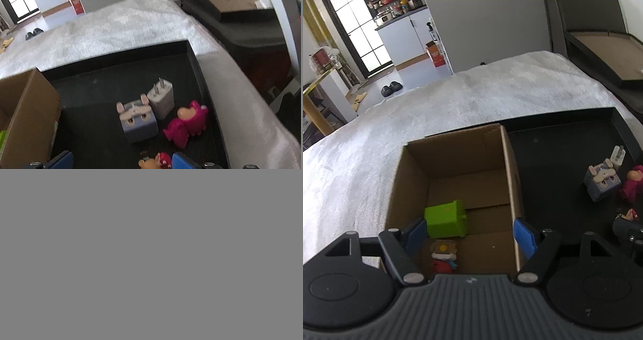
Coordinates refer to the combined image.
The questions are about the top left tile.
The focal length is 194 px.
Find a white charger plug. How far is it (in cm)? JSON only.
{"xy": [160, 99], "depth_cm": 23.9}
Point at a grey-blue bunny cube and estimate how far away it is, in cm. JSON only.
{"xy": [138, 122], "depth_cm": 23.5}
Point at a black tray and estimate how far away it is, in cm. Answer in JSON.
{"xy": [185, 77], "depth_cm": 30.7}
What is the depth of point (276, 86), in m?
0.491
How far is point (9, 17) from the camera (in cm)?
261.2
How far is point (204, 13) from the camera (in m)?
0.477
